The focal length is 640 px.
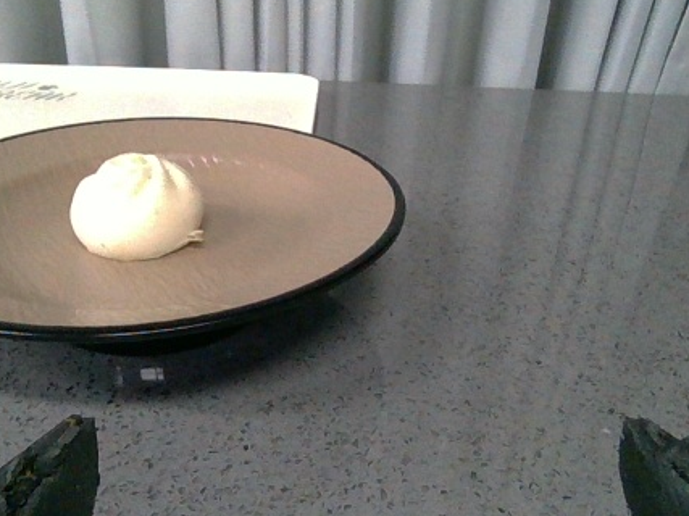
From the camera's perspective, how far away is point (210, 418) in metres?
0.222

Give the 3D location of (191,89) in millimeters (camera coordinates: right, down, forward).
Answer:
(-153, -168, 638)

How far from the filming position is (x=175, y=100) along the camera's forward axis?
60.3 cm

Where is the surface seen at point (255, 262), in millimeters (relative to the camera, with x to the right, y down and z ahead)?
(-39, 2, 277)

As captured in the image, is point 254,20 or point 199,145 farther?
point 254,20

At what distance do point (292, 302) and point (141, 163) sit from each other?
0.113 metres

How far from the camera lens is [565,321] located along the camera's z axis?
0.296 metres

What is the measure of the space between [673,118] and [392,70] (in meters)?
0.286

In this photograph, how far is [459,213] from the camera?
401mm

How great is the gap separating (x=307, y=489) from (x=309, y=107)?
17.60 inches

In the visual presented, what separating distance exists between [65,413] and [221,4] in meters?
0.564

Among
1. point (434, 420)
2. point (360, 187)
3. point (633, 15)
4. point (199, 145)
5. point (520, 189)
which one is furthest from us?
point (633, 15)

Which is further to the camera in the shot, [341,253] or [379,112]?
[379,112]

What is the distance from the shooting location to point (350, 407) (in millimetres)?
234

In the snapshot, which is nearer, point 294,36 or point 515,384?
point 515,384

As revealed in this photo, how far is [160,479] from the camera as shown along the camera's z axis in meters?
0.195

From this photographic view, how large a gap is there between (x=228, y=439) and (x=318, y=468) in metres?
0.033

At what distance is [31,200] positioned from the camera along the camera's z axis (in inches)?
11.97

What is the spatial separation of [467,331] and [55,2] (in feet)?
2.108

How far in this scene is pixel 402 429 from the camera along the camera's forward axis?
22.4 cm

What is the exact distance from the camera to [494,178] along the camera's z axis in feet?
1.519

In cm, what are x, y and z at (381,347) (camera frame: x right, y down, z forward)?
(1.5, 3.8, 26.9)

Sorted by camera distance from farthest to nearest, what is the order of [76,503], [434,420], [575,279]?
[575,279] > [434,420] > [76,503]
